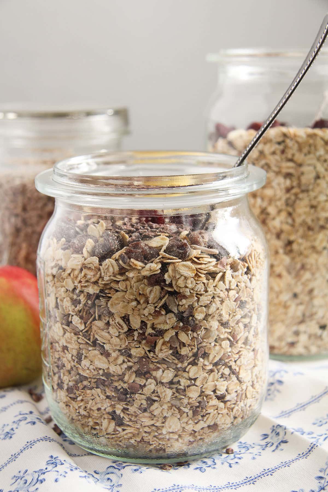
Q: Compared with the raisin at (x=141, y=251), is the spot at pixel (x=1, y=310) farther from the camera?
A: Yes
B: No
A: A
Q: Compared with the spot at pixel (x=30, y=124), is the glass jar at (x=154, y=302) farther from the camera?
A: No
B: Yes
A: A
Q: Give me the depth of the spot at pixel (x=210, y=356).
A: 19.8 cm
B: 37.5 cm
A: B
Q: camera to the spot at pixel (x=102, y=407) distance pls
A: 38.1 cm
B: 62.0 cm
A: A
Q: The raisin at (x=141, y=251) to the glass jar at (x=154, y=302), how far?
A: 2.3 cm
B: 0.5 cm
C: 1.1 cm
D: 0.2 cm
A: A
